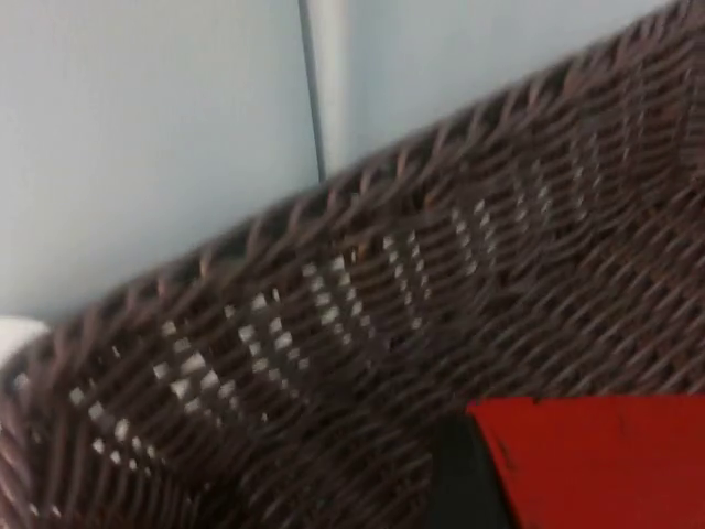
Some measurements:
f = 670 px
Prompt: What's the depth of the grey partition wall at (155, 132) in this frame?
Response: 20.8 cm

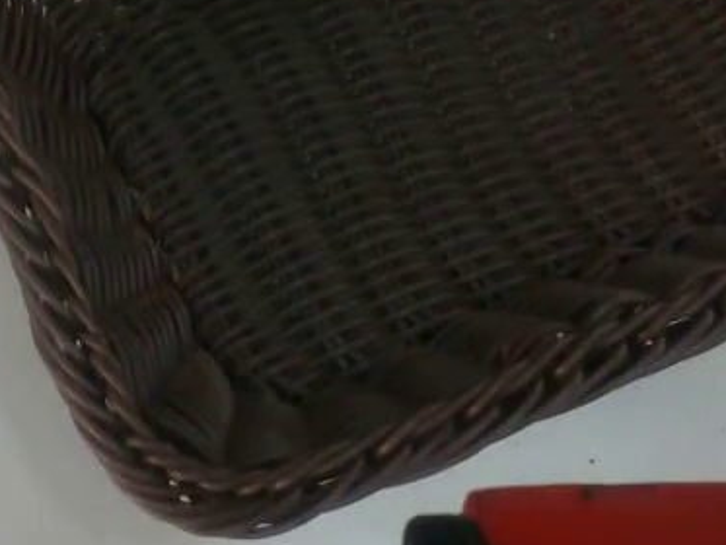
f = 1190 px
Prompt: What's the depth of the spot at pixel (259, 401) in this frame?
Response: 32.4 cm

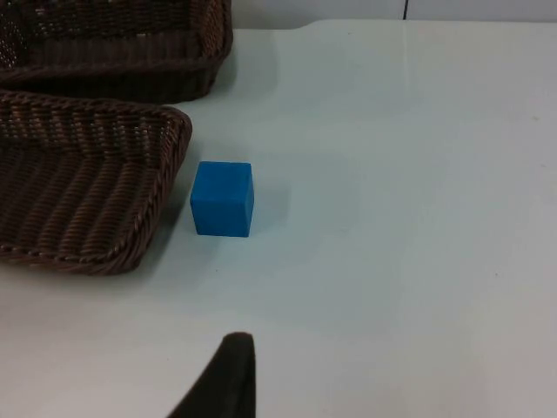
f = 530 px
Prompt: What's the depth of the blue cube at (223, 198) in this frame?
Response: 46.1 cm

